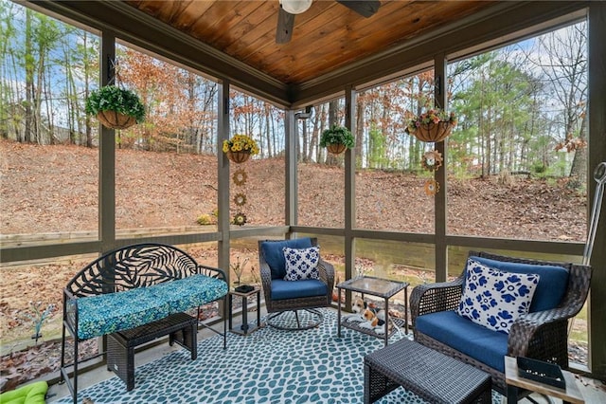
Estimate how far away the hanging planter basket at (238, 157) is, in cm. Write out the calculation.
Endpoints: (227, 156), (250, 155)
Physical size ≈ 27.8 cm
Size in pixels = √((250 - 227)² + (156 - 155)²) = 23 px
Focal length ≈ 280 px
Distance = focal length · physical size / size in pixels = 280 · 27.8 / 23 = 338.4 cm
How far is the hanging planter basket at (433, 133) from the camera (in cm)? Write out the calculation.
Endpoints: (412, 134), (453, 126)
Physical size ≈ 39.7 cm
Size in pixels = √((453 - 412)² + (134 - 126)²) = 42 px
Distance = focal length · physical size / size in pixels = 280 · 39.7 / 42 = 264.7 cm
